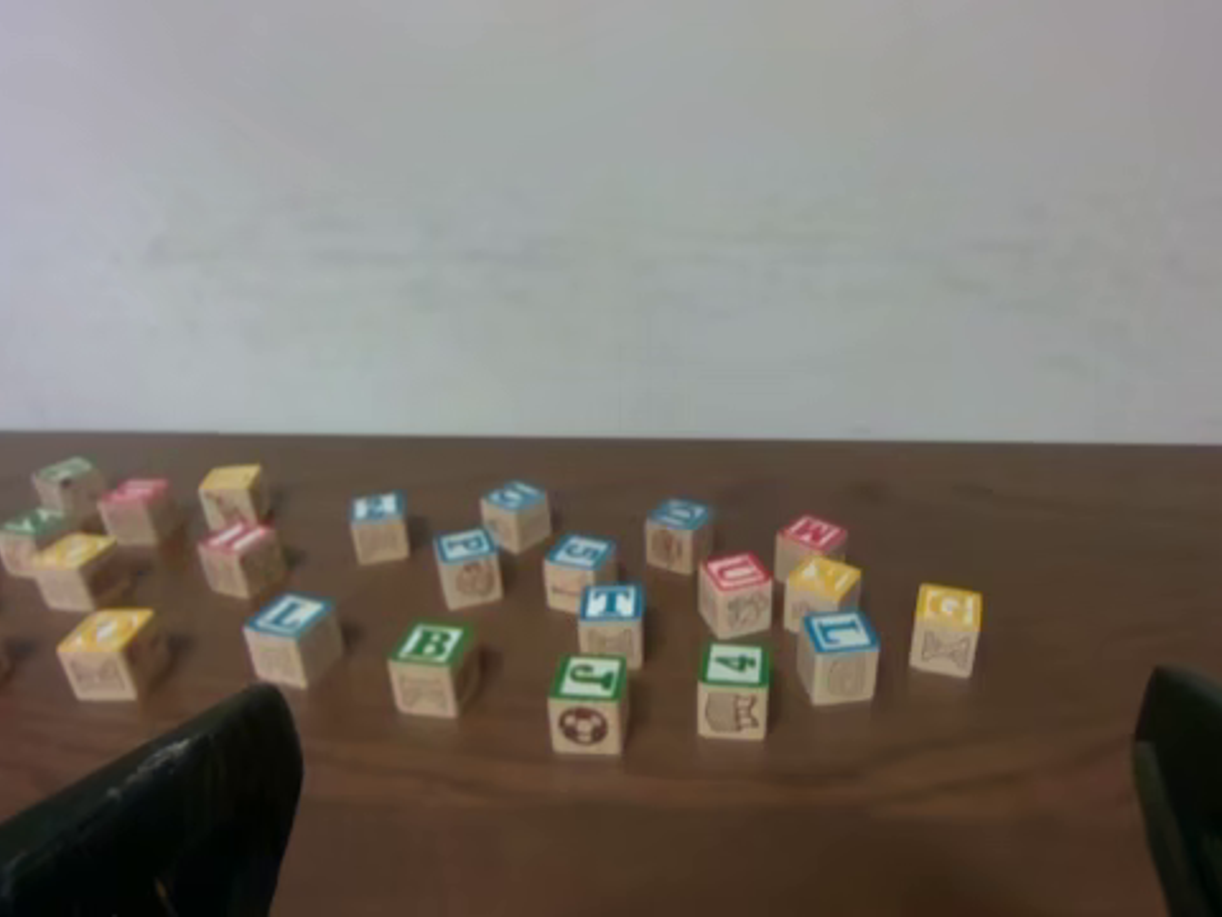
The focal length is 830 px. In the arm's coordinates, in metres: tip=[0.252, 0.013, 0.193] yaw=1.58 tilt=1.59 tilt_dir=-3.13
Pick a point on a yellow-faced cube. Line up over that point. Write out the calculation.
Yellow-faced cube: at (948, 607)
Going straight down, the gripper lands: below the image
Offset right in the image: about 0.115 m
Offset up in the image: about 0.267 m
Image right, in the arm's axes = (cos(yaw), sin(yaw)) = (cos(1.58), sin(1.58)) = (-0.009, 1.000)
Image up, in the arm's axes = (-sin(yaw), cos(yaw)) = (-1.000, -0.009)
Move = offset right * image right + offset up * image up = 0.115 * (-0.009, 1.000) + 0.267 * (-1.000, -0.009) = (-0.268, 0.113) m
Target = tip + move = (0.252, 0.013) + (-0.268, 0.113) = (-0.016, 0.126) m
Distance to move = sqrt((-0.268)^2 + 0.113^2) = 0.291 m
Lined up before moving (within 0.02 m)? 0.291 >= 0.02, so no
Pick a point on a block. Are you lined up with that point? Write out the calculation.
Block: at (591, 676)
Going straight down, the gripper lands: below the image
Offset right in the image: about -0.051 m
Offset up in the image: about 0.214 m
Image right, in the arm's axes = (cos(yaw), sin(yaw)) = (cos(1.58), sin(1.58)) = (-0.009, 1.000)
Image up, in the arm's axes = (-sin(yaw), cos(yaw)) = (-1.000, -0.009)
Move = offset right * image right + offset up * image up = -0.051 * (-0.009, 1.000) + 0.214 * (-1.000, -0.009) = (-0.214, -0.053) m
Target = tip + move = (0.252, 0.013) + (-0.214, -0.053) = (0.038, -0.040) m
Distance to move = sqrt((-0.214)^2 + (-0.053)^2) = 0.220 m
Lined up (within 0.02 m)? 0.220 >= 0.02, so no
